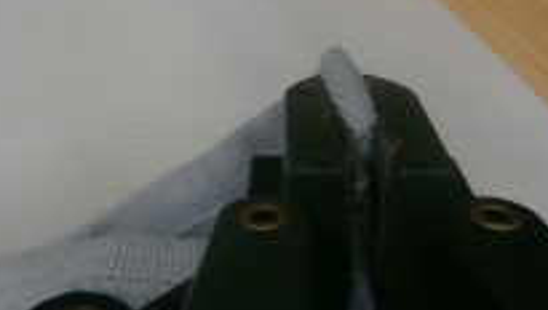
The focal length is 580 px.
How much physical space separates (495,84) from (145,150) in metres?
0.140

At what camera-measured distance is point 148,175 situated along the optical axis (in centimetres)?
21.0

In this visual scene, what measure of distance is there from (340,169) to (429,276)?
19mm

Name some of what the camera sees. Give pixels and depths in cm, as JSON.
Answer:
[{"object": "garment", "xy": [346, 86], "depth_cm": 11.0}]

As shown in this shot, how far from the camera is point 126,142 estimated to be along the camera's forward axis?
0.703 feet

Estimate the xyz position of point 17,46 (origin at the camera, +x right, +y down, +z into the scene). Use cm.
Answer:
(-10.3, -4.3, 23.1)

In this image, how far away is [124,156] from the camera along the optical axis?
21.2cm

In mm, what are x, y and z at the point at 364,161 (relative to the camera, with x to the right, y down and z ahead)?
(14, 1, 92)

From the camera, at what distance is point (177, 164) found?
212mm

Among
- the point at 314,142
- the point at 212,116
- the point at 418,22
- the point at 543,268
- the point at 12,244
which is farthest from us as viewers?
the point at 418,22

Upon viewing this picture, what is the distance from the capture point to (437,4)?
0.814 feet

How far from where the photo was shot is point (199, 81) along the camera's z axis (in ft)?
0.743

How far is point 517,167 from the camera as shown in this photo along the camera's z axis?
8.50 inches

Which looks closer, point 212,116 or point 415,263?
point 415,263

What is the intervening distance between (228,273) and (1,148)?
175mm

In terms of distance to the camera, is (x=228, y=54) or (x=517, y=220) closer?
(x=517, y=220)

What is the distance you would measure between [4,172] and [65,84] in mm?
40

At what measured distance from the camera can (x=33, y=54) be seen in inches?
9.02
